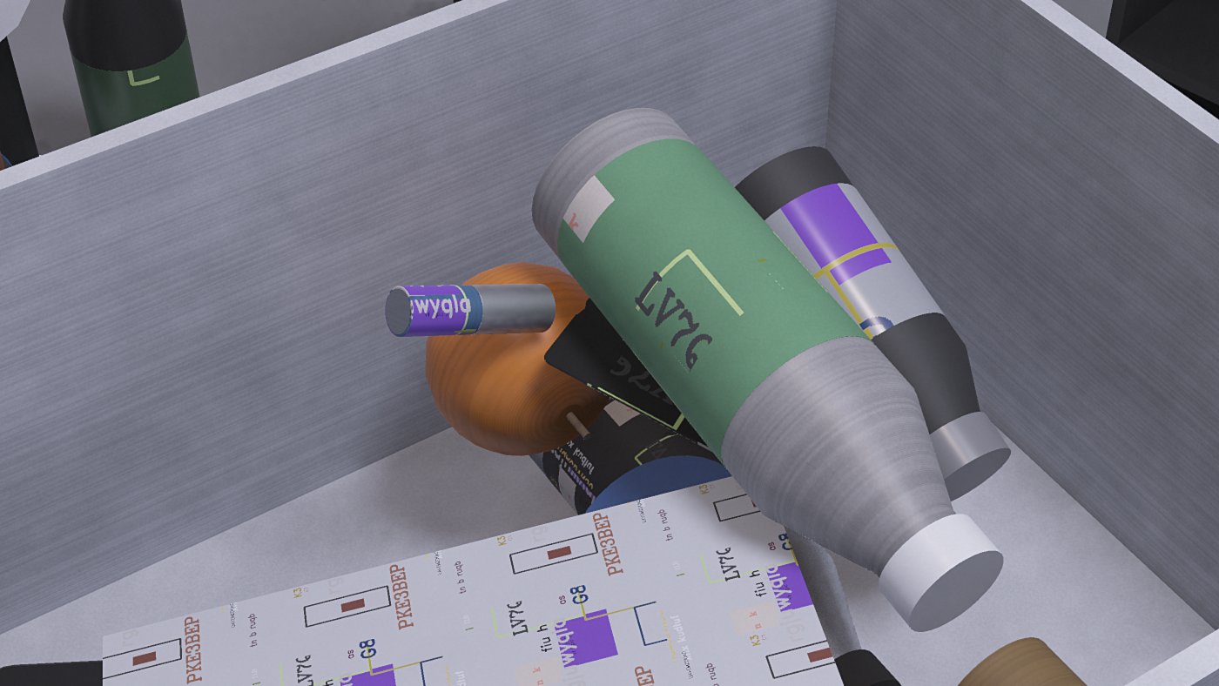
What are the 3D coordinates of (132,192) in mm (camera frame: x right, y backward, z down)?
(-134, -567, -42)

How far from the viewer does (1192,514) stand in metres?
0.625

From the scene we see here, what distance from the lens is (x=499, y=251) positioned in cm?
66.6

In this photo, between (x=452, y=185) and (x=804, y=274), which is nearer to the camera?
(x=804, y=274)

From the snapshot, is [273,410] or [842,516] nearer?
[842,516]

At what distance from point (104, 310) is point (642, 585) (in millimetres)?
178

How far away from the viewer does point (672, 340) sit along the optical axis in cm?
55.0

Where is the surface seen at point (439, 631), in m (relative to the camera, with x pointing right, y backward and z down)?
(-0.046, -0.542, 0.077)

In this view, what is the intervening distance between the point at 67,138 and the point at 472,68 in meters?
0.284

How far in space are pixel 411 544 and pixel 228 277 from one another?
117 mm

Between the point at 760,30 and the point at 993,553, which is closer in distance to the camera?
the point at 993,553

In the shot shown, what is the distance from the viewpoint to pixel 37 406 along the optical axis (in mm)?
595

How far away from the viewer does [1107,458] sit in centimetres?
65.3

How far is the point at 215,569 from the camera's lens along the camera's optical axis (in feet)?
2.171

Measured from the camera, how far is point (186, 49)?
758 millimetres

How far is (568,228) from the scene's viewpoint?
580 millimetres

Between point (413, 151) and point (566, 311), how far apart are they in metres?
0.069
